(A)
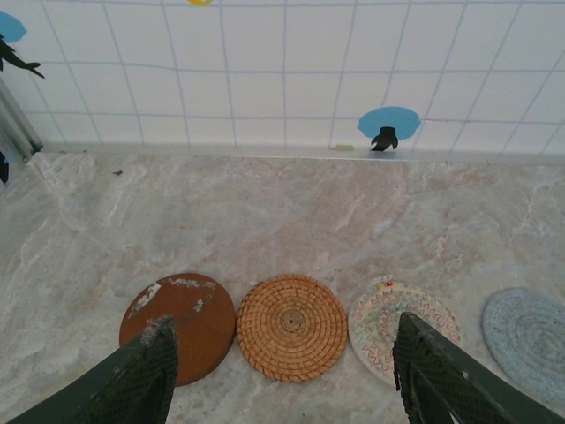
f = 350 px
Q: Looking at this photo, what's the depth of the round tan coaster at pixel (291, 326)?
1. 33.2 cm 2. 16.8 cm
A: 1. 33.2 cm
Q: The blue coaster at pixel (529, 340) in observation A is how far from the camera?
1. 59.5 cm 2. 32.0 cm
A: 2. 32.0 cm
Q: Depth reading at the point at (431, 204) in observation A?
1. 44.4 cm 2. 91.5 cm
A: 1. 44.4 cm
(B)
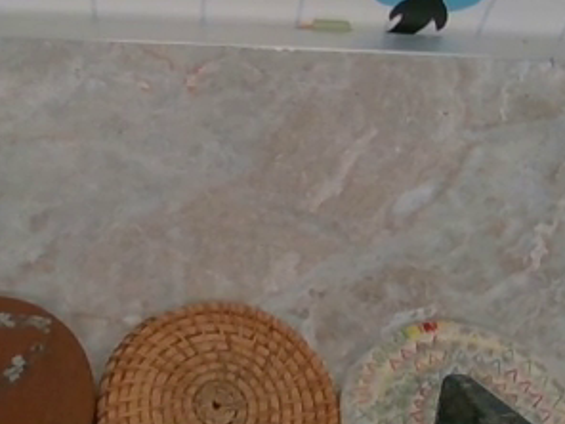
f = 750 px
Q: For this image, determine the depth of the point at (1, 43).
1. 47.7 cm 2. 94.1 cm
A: 1. 47.7 cm
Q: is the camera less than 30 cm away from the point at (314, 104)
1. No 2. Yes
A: 1. No
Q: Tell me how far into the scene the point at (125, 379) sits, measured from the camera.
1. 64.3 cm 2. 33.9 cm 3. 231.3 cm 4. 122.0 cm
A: 2. 33.9 cm
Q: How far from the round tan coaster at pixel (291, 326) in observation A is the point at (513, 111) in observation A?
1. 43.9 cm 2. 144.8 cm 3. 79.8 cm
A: 1. 43.9 cm
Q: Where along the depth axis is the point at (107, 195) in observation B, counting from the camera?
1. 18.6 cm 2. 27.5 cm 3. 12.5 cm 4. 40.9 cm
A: 4. 40.9 cm
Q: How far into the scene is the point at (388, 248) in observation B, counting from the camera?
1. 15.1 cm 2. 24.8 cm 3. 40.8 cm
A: 3. 40.8 cm
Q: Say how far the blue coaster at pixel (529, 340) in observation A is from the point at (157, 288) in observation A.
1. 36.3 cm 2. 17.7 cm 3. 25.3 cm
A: 1. 36.3 cm
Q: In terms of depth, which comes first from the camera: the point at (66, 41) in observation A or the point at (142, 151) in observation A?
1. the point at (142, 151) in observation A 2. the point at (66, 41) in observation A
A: 2. the point at (66, 41) in observation A
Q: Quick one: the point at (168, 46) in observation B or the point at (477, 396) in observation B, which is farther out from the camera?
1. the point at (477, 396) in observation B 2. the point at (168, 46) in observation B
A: 2. the point at (168, 46) in observation B
